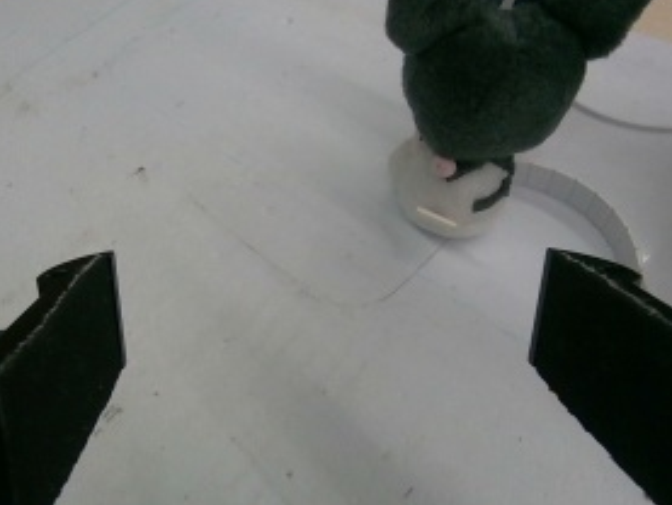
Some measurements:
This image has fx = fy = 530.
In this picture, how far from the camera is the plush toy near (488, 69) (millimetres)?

About 179mm

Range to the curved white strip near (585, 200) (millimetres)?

About 251mm

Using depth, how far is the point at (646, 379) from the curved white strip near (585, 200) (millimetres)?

About 187mm

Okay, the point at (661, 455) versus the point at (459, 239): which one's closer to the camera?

The point at (661, 455)

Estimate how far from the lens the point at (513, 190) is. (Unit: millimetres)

About 268mm

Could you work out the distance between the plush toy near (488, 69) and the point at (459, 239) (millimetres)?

About 92mm

